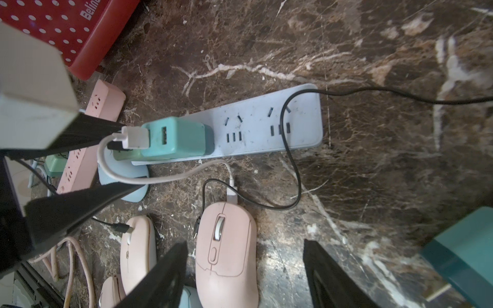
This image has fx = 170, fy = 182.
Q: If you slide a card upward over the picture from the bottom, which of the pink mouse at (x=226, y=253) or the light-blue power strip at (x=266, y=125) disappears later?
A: the light-blue power strip
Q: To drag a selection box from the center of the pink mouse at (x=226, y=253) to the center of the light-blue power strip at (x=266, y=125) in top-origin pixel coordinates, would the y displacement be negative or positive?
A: negative
